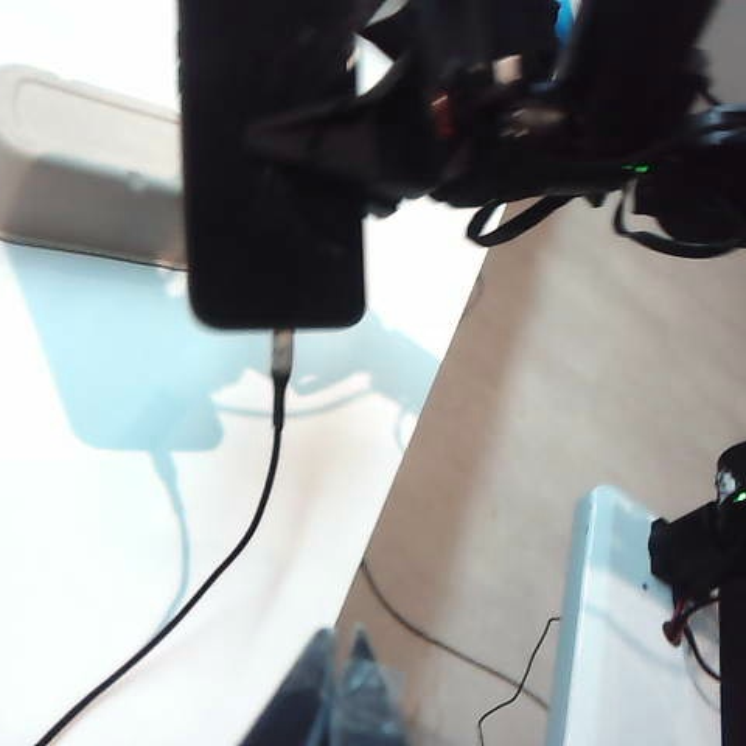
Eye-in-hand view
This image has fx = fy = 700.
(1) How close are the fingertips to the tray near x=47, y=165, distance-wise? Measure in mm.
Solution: 377 mm
